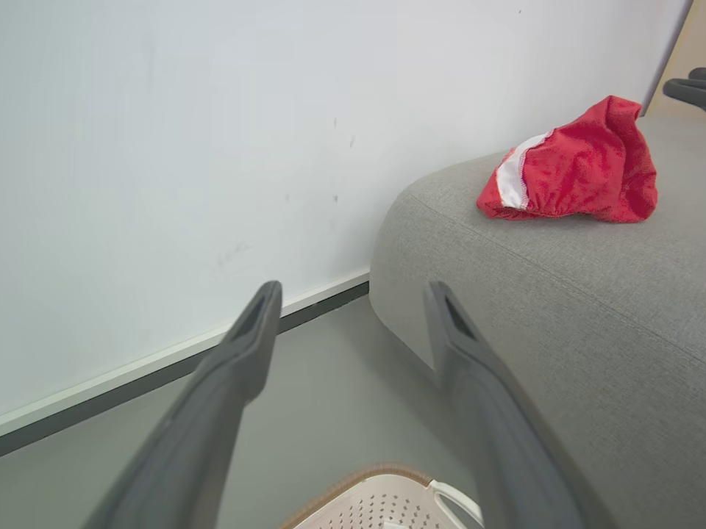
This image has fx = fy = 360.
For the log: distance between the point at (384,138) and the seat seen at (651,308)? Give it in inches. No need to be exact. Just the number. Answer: 18
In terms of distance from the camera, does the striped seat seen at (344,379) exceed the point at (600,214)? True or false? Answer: no striped seat in view
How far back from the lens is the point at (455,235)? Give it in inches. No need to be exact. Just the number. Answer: 18
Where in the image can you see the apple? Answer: not in this picture
